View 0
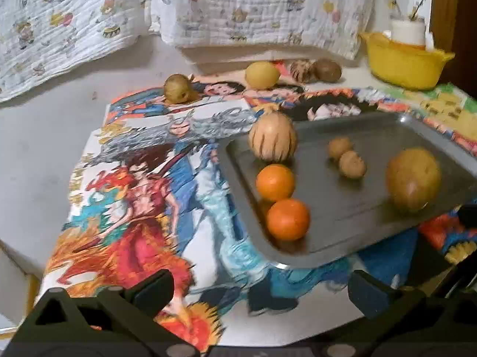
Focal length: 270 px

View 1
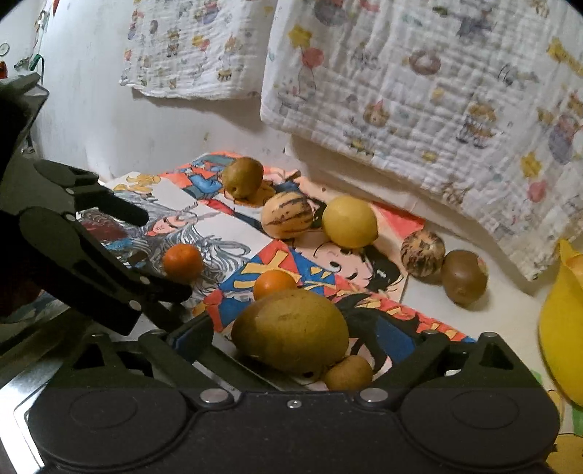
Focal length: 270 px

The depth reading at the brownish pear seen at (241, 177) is three hundred twenty-four millimetres.
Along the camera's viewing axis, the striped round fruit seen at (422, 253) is two hundred fifty-four millimetres out.
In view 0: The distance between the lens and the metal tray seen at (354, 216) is two hundred thirty-four millimetres.
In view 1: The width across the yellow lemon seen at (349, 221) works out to fifty-six millimetres.
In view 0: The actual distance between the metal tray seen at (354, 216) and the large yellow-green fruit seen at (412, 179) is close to sixty-two millimetres.
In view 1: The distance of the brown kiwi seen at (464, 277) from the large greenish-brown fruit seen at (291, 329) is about one hundred ninety-three millimetres.
